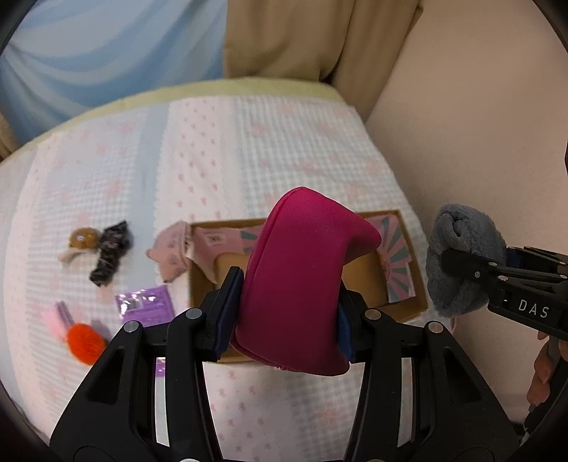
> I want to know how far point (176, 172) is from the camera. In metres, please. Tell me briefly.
In camera coordinates, point (176, 172) has a depth of 0.404 m.
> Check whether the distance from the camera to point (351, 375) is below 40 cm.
yes
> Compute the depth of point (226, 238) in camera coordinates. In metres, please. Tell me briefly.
The distance from the camera to point (226, 238) is 0.297 m.
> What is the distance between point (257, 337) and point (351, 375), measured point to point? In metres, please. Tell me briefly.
distance from point (257, 337) to point (351, 375) is roughly 0.307 m
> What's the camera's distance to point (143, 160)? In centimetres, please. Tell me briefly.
Point (143, 160) lies at roughly 40.3 cm from the camera.
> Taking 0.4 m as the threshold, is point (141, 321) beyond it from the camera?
no
